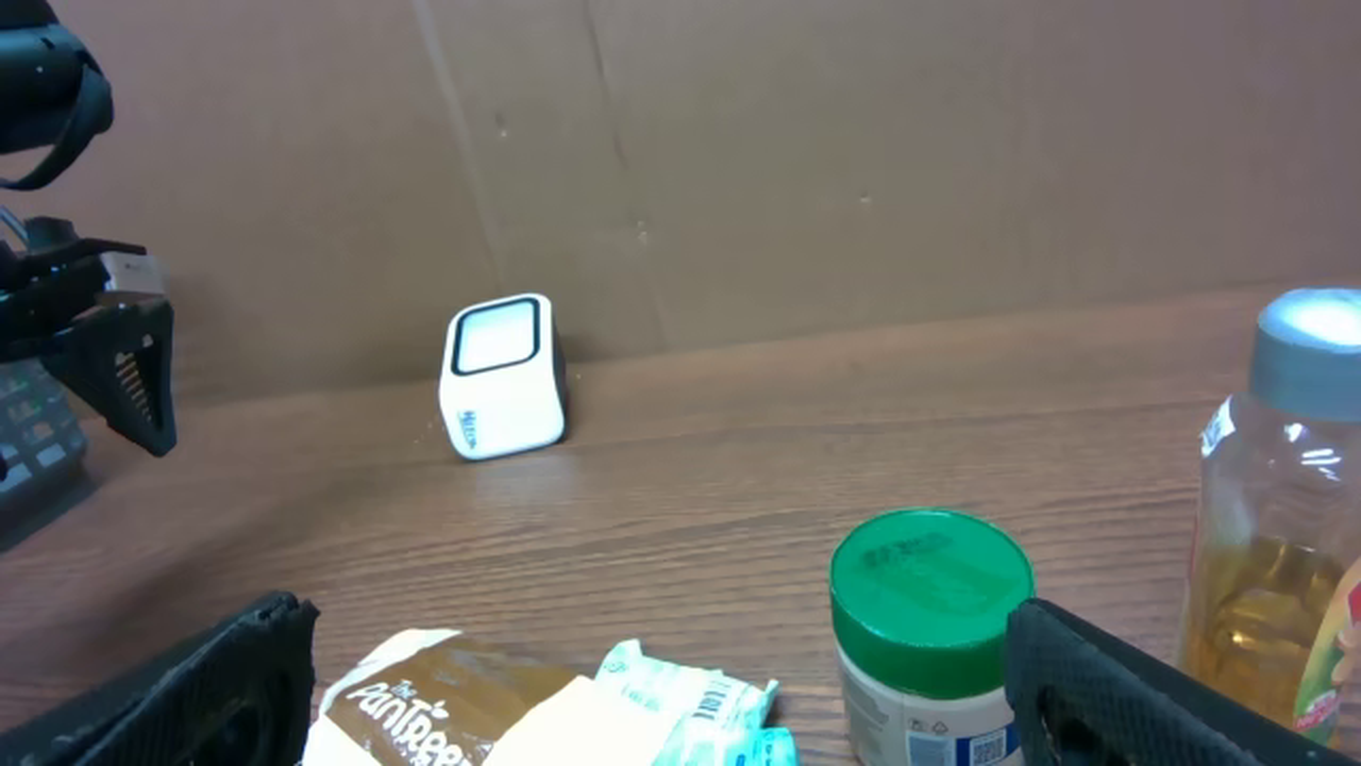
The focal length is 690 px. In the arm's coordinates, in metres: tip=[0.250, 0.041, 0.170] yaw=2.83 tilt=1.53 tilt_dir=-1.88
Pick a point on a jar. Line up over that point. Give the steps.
Jar: pixel (928, 637)
Going straight down, the gripper lands: below the image
Gap right in the image ≈ 0.057 m
Gap up in the image ≈ 0.078 m
Image right, in the arm's axes = (cos(yaw), sin(yaw)) = (cos(2.83), sin(2.83)) = (-0.952, 0.307)
Image up, in the arm's axes = (-sin(yaw), cos(yaw)) = (-0.307, -0.952)
Move = gap right × image right + gap up × image up = 0.057 × (-0.952, 0.307) + 0.078 × (-0.307, -0.952) = (-0.078, -0.057) m
New position = tip + move = (0.250, 0.041) + (-0.078, -0.057) = (0.172, -0.016) m
Distance to move = √((-0.078)² + (-0.057)²) = 0.097 m
Lined up before moving (within 0.02 m)? 0.097 ≥ 0.02, so no
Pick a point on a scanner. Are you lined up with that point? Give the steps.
Scanner: pixel (505, 377)
Going straight down, the gripper lands: below the image
Gap right in the image ≈ -0.157 m
Gap up in the image ≈ 0.395 m
Image right, in the arm's axes = (cos(yaw), sin(yaw)) = (cos(2.83), sin(2.83)) = (-0.952, 0.307)
Image up, in the arm's axes = (-sin(yaw), cos(yaw)) = (-0.307, -0.952)
Move = gap right × image right + gap up × image up = -0.157 × (-0.952, 0.307) + 0.395 × (-0.307, -0.952) = (0.028, -0.424) m
New position = tip + move = (0.250, 0.041) + (0.028, -0.424) = (0.278, -0.383) m
Distance to move = √(0.028² + (-0.424)²) = 0.425 m
Lined up (within 0.02 m)? 0.425 ≥ 0.02, so no
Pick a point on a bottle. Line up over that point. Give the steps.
Bottle: pixel (1287, 530)
Going straight down, the gripper lands: below the image
Gap right in the image ≈ 0.154 m
Gap up in the image ≈ 0.079 m
Image right, in the arm's axes = (cos(yaw), sin(yaw)) = (cos(2.83), sin(2.83)) = (-0.952, 0.307)
Image up, in the arm's axes = (-sin(yaw), cos(yaw)) = (-0.307, -0.952)
Move = gap right × image right + gap up × image up = 0.154 × (-0.952, 0.307) + 0.079 × (-0.307, -0.952) = (-0.171, -0.028) m
New position = tip + move = (0.250, 0.041) + (-0.171, -0.028) = (0.079, 0.013) m
Distance to move = √((-0.171)² + (-0.028)²) = 0.173 m
Lined up before moving (within 0.02 m)? 0.173 ≥ 0.02, so no
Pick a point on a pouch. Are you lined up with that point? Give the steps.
Pouch: pixel (458, 713)
Going straight down, the gripper lands: below the image
Gap right in the image ≈ -0.100 m
Gap up in the image ≈ 0.092 m
Image right, in the arm's axes = (cos(yaw), sin(yaw)) = (cos(2.83), sin(2.83)) = (-0.952, 0.307)
Image up, in the arm's axes = (-sin(yaw), cos(yaw)) = (-0.307, -0.952)
Move = gap right × image right + gap up × image up = -0.100 × (-0.952, 0.307) + 0.092 × (-0.307, -0.952) = (0.067, -0.118) m
New position = tip + move = (0.250, 0.041) + (0.067, -0.118) = (0.317, -0.077) m
Distance to move = √(0.067² + (-0.118)²) = 0.136 m
Lined up (within 0.02 m)? 0.136 ≥ 0.02, so no
